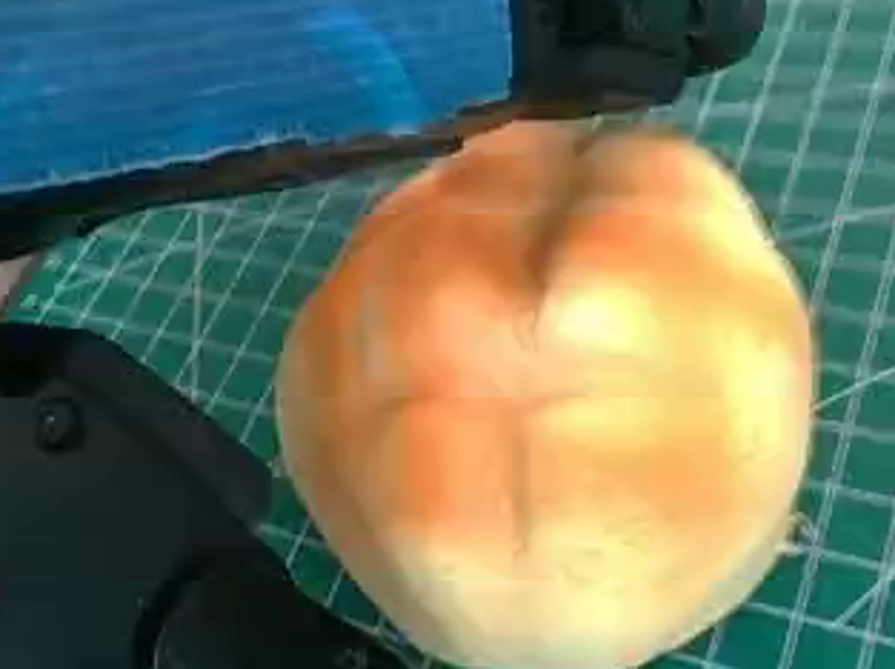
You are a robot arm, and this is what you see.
[request] How wide do my fingers need to spread to hold the round bread roll?
[reply] 67 mm
